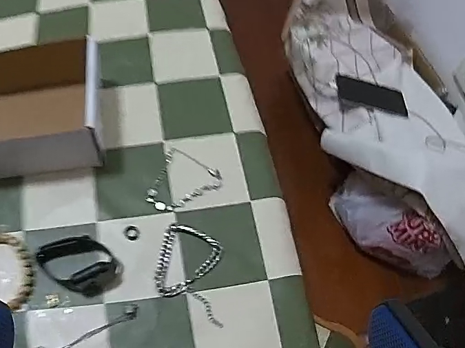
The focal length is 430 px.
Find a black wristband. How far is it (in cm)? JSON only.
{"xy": [100, 274], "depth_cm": 35.3}
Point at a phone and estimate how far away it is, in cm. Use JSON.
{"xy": [353, 91], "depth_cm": 77.4}
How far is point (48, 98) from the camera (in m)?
0.467
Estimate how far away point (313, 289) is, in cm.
81.7
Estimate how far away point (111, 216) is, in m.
0.407
